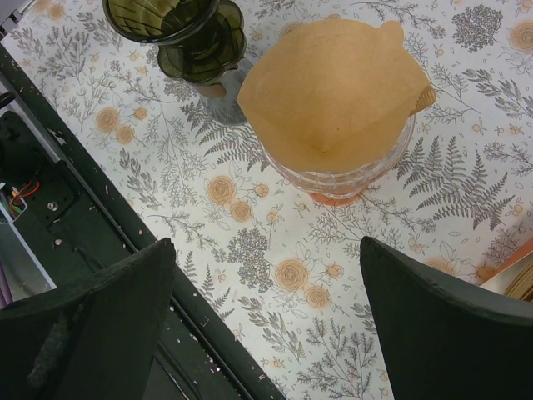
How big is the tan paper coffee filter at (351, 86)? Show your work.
Real size ≈ 10.3 cm
Edge pixels: (257, 135), (411, 56)
Size in the image = √((411 − 257)² + (135 − 56)²) = 173 px
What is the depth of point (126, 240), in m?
0.469
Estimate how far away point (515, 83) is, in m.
0.390
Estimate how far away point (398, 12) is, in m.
0.426
